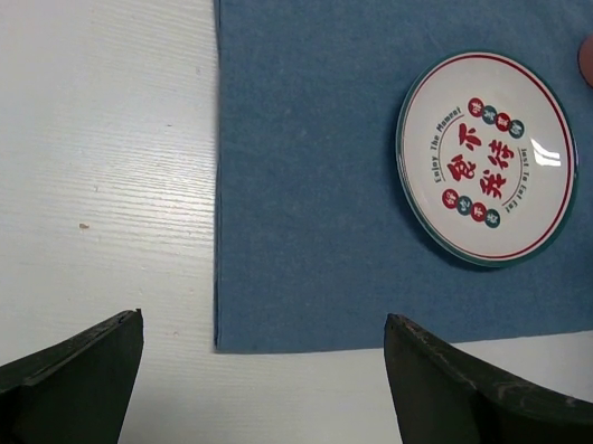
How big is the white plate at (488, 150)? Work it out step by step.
Actual size ≈ 19.7 cm
Opposite edges: (454, 56), (519, 261)
Apparent size = √((519 - 454)² + (261 - 56)²) = 215 px
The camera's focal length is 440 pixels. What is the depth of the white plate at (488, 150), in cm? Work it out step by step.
Distance from the camera = focal length · actual size / apparent size = 440 · 19.7 / 215 = 40.3 cm
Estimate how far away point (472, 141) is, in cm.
41.1
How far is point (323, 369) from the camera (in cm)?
36.7
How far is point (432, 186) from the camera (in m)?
0.396
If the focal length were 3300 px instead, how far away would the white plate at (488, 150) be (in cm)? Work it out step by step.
Distance from the camera = focal length · actual size / apparent size = 3300 · 19.7 / 215 = 302.4 cm
